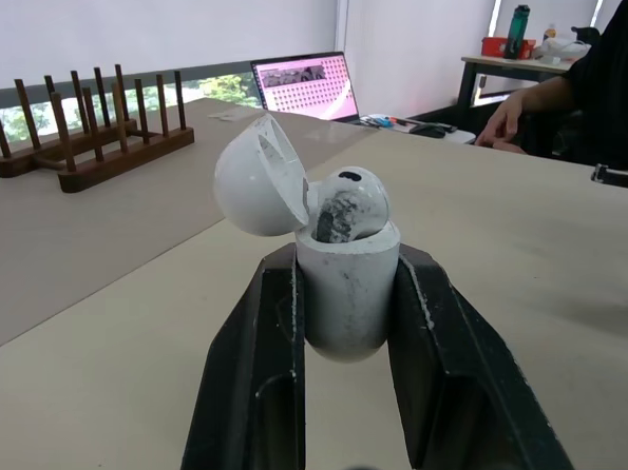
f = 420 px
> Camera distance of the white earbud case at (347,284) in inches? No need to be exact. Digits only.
3
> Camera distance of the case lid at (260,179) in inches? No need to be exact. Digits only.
3
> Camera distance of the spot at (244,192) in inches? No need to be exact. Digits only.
3
